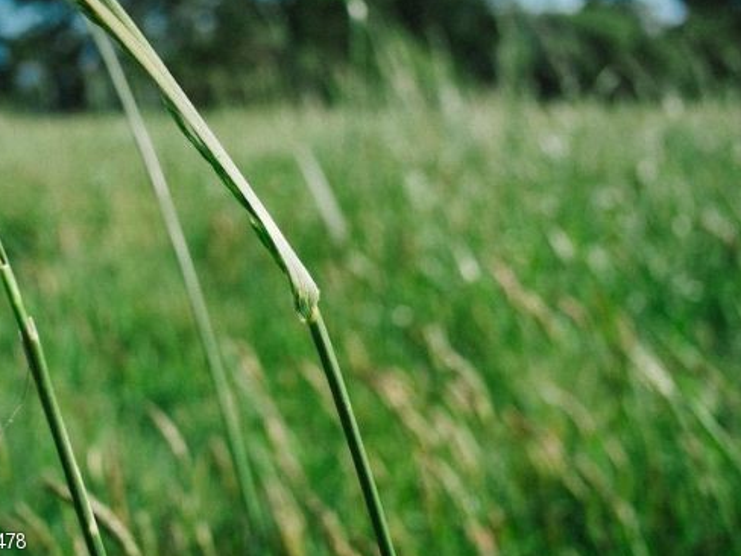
For this image, determine the depth of the sunlit grass blade located at (192, 287). A rough figure will do. The distance from the camera to the sunlit grass blade located at (192, 287) is 46 centimeters.
